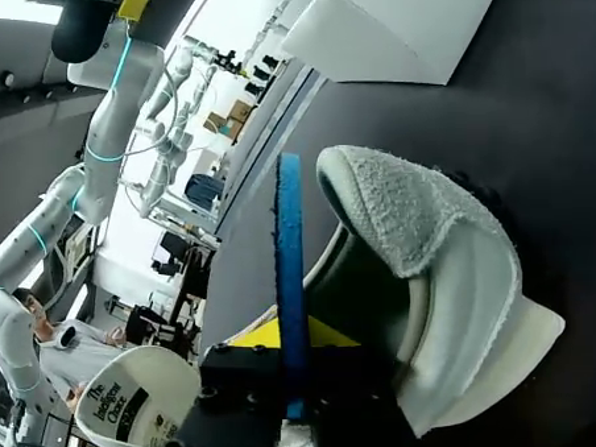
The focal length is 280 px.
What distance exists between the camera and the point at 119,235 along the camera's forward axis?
15.005 ft

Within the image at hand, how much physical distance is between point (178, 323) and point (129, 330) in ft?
3.30

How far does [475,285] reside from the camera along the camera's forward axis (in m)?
0.07

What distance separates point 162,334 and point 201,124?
331.8 centimetres

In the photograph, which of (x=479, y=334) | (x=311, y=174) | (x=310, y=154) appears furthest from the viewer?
(x=310, y=154)

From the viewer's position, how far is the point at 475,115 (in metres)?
0.17

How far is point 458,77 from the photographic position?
200 mm

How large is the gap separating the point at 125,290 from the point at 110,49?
601.3cm

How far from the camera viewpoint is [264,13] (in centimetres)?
337.2

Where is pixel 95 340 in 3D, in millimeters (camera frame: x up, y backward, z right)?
(-690, -1183, -1168)

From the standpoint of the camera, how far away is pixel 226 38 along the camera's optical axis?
11.582 feet

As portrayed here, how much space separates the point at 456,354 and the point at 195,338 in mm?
4659

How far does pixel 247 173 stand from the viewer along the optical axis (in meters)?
1.10

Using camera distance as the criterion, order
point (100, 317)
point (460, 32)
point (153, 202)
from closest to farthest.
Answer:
1. point (460, 32)
2. point (153, 202)
3. point (100, 317)

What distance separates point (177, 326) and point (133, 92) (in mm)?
4219

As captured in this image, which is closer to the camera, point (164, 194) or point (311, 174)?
point (311, 174)

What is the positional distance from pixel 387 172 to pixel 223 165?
14.715ft

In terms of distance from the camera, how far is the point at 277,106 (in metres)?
1.22

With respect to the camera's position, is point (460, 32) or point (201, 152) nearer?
point (460, 32)

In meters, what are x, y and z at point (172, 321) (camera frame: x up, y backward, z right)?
(-0.696, -1.736, -0.889)

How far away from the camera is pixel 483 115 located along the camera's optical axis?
6.44 inches

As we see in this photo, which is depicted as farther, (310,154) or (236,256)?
(236,256)

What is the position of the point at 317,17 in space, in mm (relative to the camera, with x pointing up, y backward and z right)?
(211, -227, 20)
